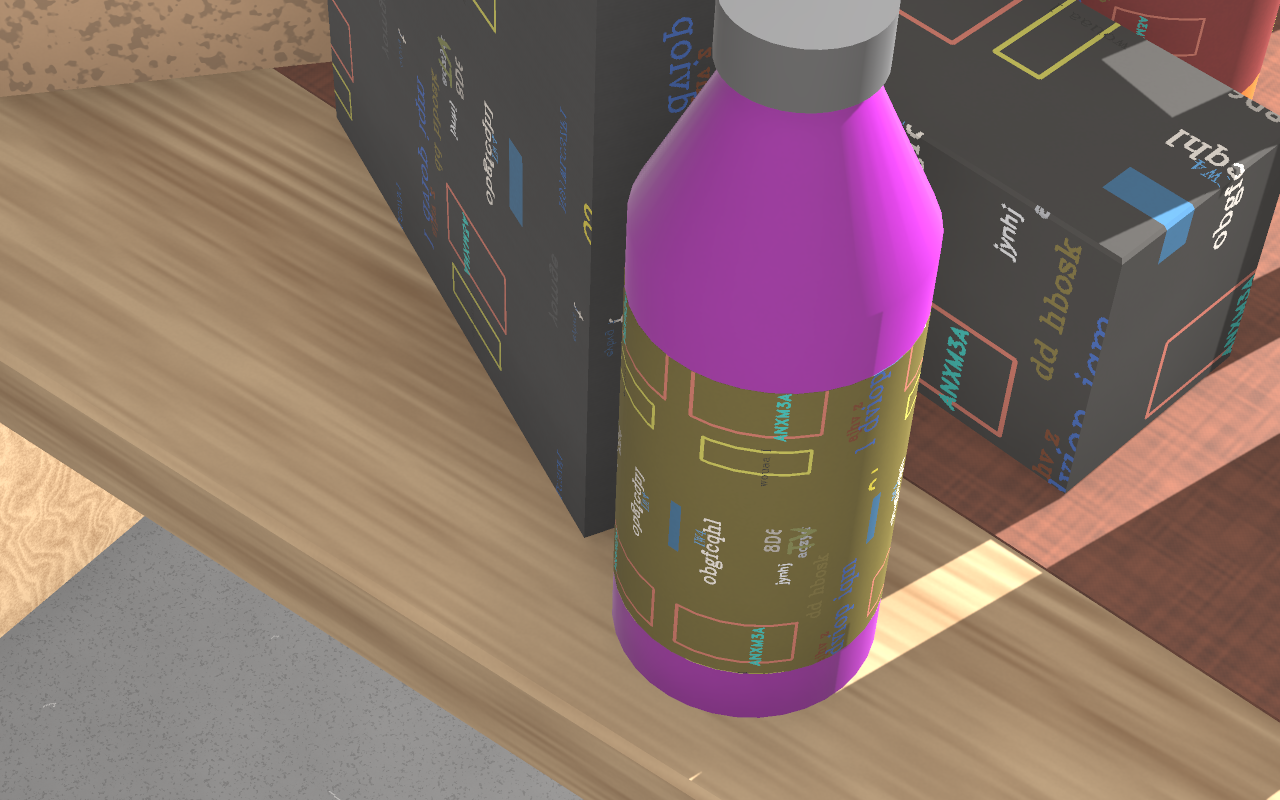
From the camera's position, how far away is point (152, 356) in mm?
543

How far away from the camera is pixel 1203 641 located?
1.622ft

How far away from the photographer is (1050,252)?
48.3cm

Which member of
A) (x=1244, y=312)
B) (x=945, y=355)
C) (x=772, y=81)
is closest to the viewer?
(x=772, y=81)

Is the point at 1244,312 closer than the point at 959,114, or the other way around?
the point at 959,114

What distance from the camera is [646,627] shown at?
47.2cm

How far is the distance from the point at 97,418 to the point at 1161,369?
24.0 centimetres

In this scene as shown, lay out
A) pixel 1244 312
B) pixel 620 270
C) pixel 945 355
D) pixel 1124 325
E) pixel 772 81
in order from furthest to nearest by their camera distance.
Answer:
1. pixel 1244 312
2. pixel 945 355
3. pixel 1124 325
4. pixel 620 270
5. pixel 772 81

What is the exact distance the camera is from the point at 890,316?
403mm

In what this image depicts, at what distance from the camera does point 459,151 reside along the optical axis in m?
0.507

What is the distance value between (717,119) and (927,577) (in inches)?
5.93

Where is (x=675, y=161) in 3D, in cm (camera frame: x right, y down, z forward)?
(0.6, -4.1, 40.1)

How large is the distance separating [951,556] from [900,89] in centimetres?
10.2

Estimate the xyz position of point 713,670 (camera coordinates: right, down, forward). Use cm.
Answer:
(1.5, 5.4, 46.8)

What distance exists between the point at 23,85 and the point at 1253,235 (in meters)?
0.310

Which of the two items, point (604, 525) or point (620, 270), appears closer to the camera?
point (620, 270)

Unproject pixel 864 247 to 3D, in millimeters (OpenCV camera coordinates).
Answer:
(38, -26, 394)

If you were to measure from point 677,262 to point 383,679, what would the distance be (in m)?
1.045

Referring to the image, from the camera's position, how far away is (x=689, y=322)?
0.403 m

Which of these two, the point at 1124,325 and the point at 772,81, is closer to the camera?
the point at 772,81

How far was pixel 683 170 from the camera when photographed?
398 millimetres

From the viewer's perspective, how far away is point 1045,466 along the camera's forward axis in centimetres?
52.1
